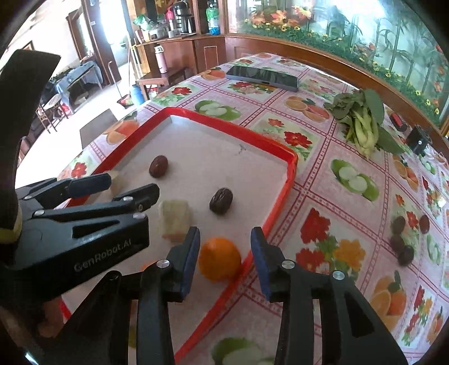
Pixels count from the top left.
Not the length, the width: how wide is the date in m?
0.02 m
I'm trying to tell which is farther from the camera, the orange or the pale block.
the pale block
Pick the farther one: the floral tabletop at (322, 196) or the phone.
the phone
